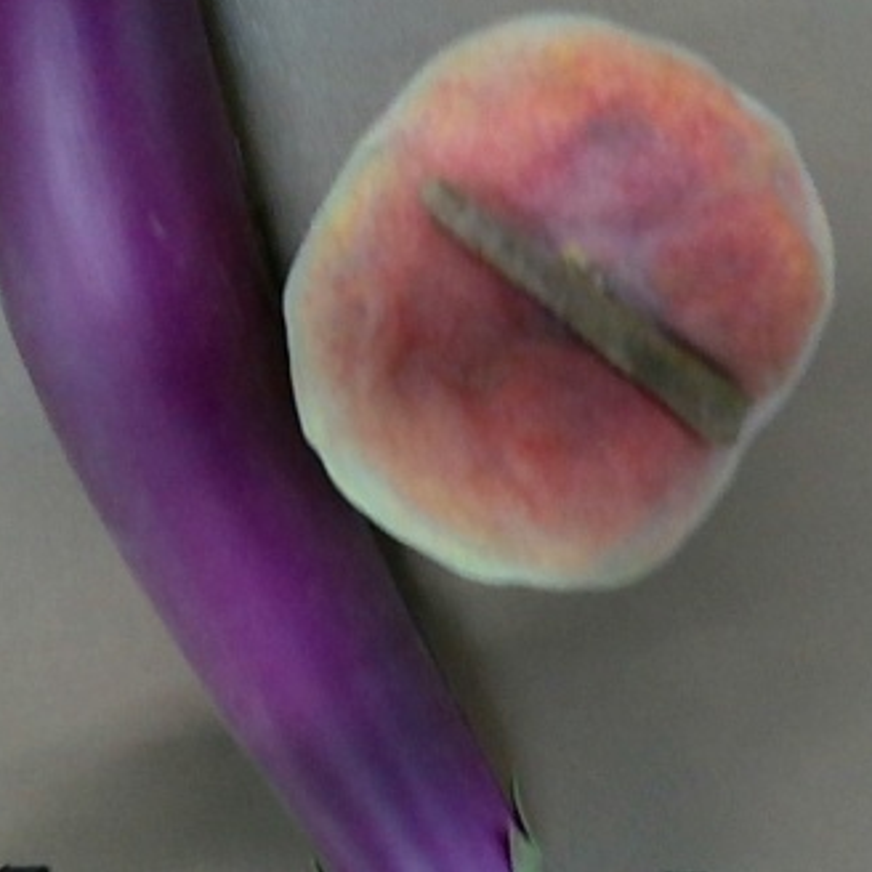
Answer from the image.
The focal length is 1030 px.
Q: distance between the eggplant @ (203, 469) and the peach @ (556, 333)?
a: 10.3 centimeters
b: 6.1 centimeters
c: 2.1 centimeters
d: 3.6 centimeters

b

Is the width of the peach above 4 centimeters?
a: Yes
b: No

a

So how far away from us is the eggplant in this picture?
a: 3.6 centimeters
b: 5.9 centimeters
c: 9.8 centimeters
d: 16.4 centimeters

d

